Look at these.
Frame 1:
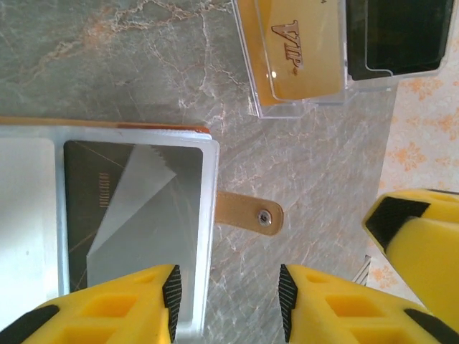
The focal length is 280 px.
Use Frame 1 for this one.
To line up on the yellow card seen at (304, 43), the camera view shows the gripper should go up.
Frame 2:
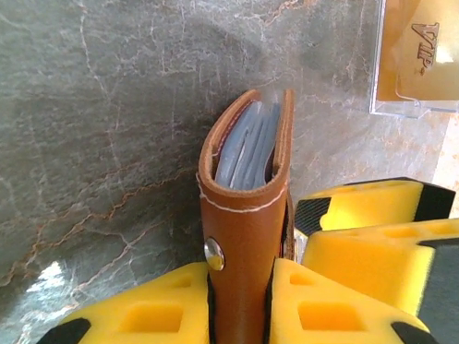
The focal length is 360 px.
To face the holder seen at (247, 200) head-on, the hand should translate 0.1 inches right and 1.4 inches up.
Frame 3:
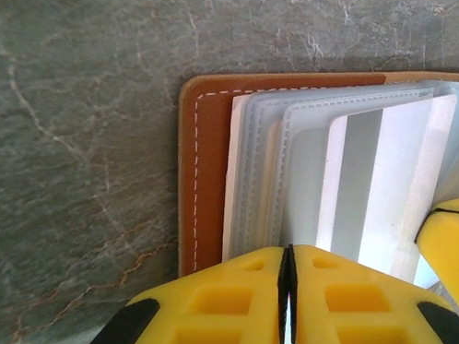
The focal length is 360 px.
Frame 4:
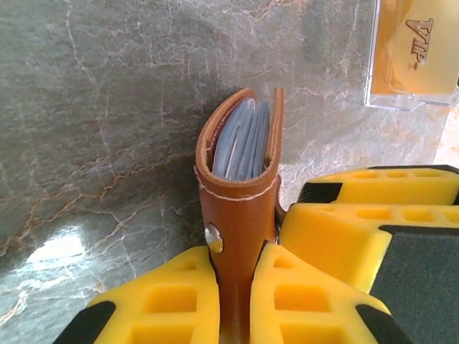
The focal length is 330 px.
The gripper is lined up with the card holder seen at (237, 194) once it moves 0.0 inches right and 1.4 inches up.
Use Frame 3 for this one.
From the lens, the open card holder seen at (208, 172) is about 3.1 inches away.
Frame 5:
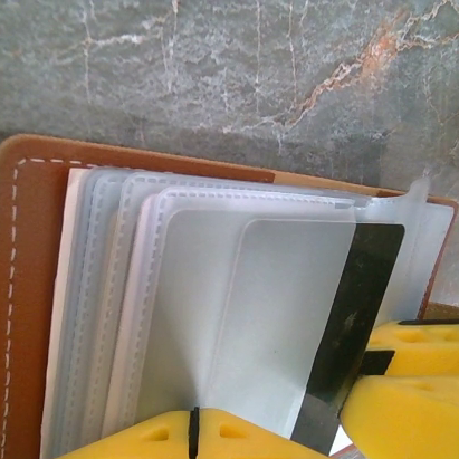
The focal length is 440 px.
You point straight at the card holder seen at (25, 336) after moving 1.1 inches left and 1.2 inches up.
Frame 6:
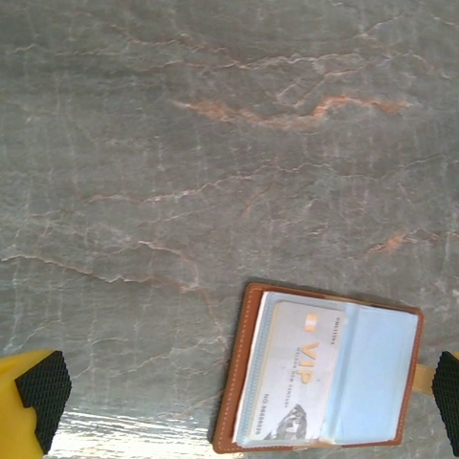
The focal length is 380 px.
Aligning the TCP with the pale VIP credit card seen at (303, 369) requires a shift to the right.
